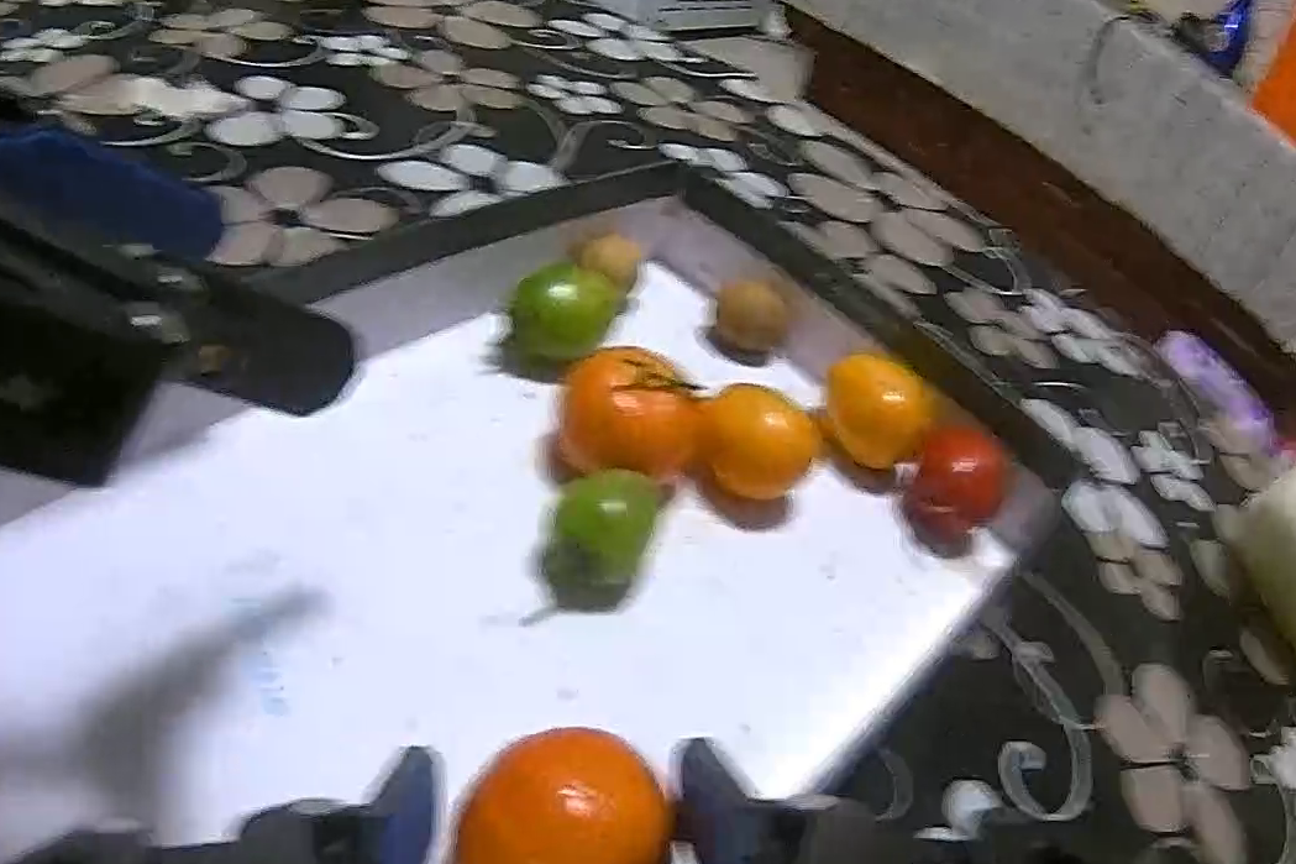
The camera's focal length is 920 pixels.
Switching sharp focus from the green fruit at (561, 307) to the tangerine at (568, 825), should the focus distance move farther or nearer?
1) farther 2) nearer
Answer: 2)
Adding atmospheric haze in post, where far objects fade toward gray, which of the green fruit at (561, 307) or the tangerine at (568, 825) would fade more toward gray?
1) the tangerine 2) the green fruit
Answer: 2)
